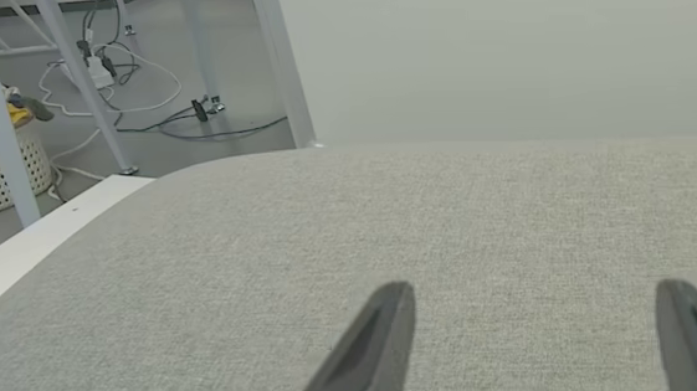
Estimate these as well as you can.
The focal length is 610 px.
**Question:** Let me know the depth of pixel (x=72, y=143).
**Answer:** roughly 1654 mm

**Question:** Estimate the distance between the camera and pixel (x=369, y=140).
**Answer:** roughly 757 mm

**Question:** Is pixel (x=583, y=349) nearer to the camera than pixel (x=112, y=36), or the other way round?
**Answer:** pixel (x=583, y=349)

**Question:** Depth estimate for pixel (x=189, y=202), please.
**Answer:** roughly 446 mm

**Question:** Compute the depth of pixel (x=158, y=247) in camera coordinates.
**Answer:** roughly 397 mm

**Question:** Quick one: depth of pixel (x=119, y=282)?
**Answer:** roughly 371 mm

**Question:** Report the point-to-point distance between pixel (x=369, y=140) and pixel (x=119, y=282).
**Answer:** roughly 430 mm

**Question:** How long would a straight line from pixel (x=112, y=36) to pixel (x=583, y=349) be?
**Answer:** roughly 2541 mm

